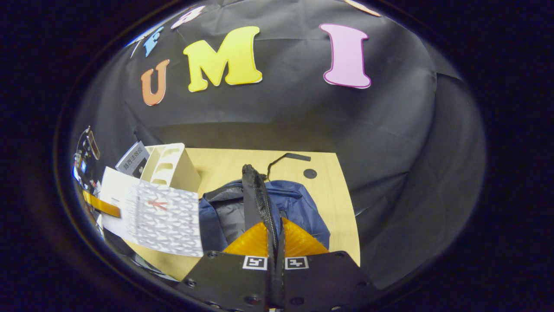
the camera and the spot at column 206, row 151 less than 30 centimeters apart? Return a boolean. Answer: False
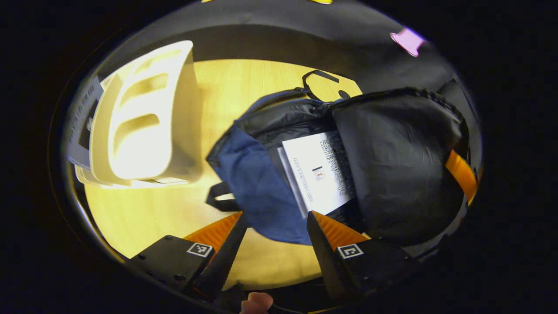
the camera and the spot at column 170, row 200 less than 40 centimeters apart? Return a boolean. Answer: True
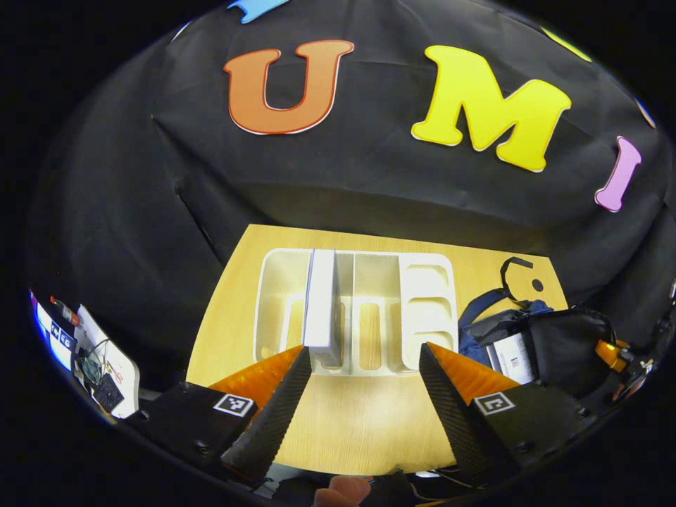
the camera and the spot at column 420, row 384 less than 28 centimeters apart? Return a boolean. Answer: False
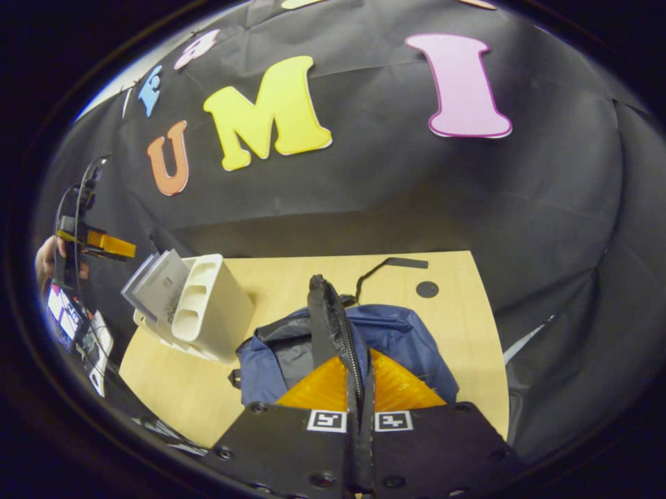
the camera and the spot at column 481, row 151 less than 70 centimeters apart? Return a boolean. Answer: True
